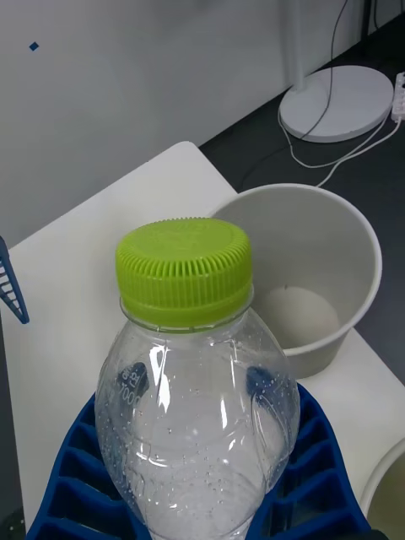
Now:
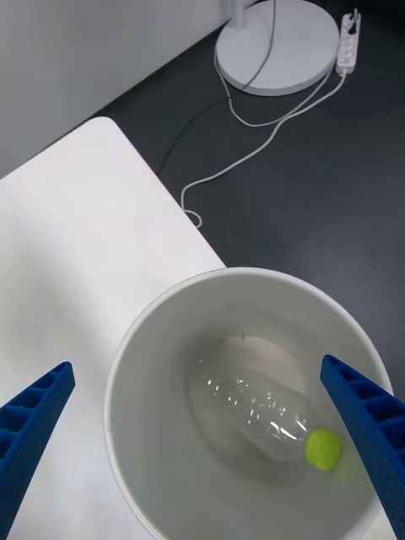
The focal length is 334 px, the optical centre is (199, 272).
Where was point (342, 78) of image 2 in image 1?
[397, 123]
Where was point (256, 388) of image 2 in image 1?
[295, 325]
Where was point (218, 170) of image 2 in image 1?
hidden
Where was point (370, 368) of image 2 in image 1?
[365, 237]
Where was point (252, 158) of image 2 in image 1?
hidden
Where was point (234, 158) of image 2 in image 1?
hidden
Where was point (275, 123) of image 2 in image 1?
[333, 164]
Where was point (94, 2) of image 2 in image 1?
[181, 77]
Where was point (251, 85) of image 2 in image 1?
[309, 134]
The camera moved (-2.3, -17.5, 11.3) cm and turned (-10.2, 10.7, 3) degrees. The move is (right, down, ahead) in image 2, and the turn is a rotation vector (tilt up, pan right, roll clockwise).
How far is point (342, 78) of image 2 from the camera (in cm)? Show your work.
In image 1: (397, 123)
Lens distortion: too large to triangulate
Depth by eye ~ 147.3 cm
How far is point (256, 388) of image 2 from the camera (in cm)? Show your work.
In image 1: (295, 325)
Lens distortion: small
Without the rotation = (295, 325) rotated by (10.2, -10.7, -3) degrees = (230, 261)
Parallax in y = 261 - 388 = -127 px
Pixels from centre = 261 - 272 = -11 px
Depth = (focal length * move down - pixels from centre * move ahead) / parallax = (334 * (-17.5) - (-11) * 11.3) / (-127) = (-5845 - (-124.3)) / (-127) = -5720.7 / (-127) = 45.0 cm
